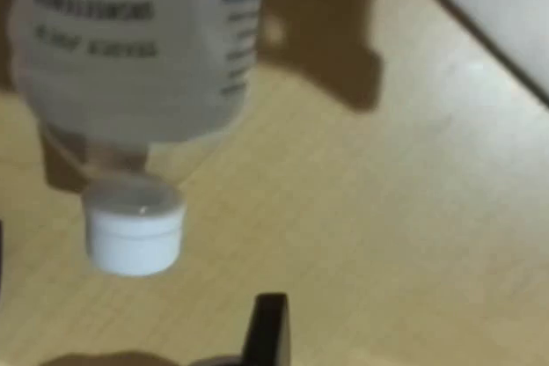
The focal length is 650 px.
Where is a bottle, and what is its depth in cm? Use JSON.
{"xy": [133, 25], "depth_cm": 15.8}
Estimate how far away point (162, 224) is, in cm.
20.9
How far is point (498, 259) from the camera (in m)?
0.285
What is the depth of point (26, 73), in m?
0.168
